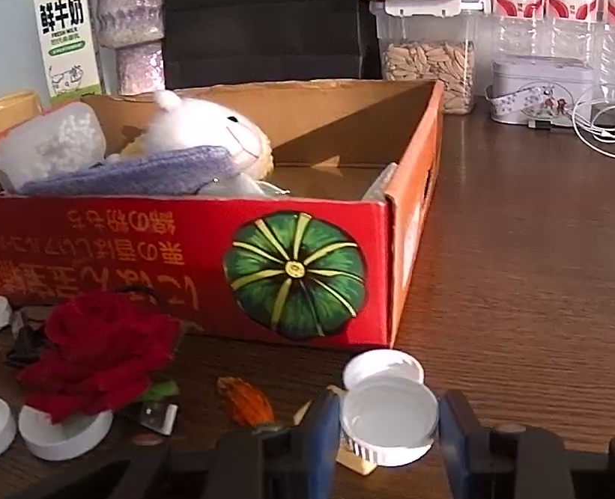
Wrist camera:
What's the distance to the surface at (182, 251) from the camera position (inches)?
9.1
camera to the surface at (16, 340) distance pls
I need it in inches.
9.4
Are the camera and the surface at (607, 349) separated by more than 16 inches? Yes or no?
no
What's the depth to the surface at (581, 259) (inches)?
11.2
Is it the surface at (541, 248) or the surface at (55, 39) that's farther from the camera?
surface at (55, 39)
What depth would a depth sensor at the camera report for the surface at (46, 343) (inches)?
9.2
I need the actual distance from the surface at (581, 259) to the surface at (55, 39), not the on-screen one. I need it in inches.
26.1
